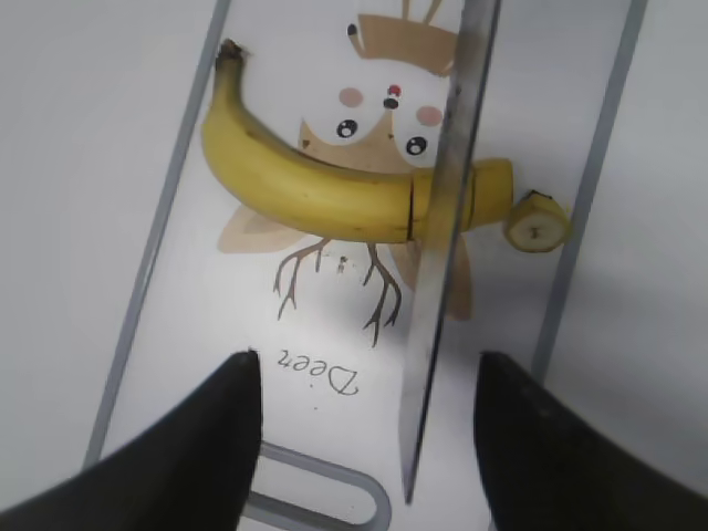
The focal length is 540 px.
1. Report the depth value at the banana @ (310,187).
9.6 inches.
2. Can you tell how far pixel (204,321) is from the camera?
I'd say 11.3 inches.
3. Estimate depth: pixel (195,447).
I'd say 3.2 inches.
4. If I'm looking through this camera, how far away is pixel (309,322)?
Estimated at 11.1 inches.
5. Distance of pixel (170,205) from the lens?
Somewhere near 11.3 inches.
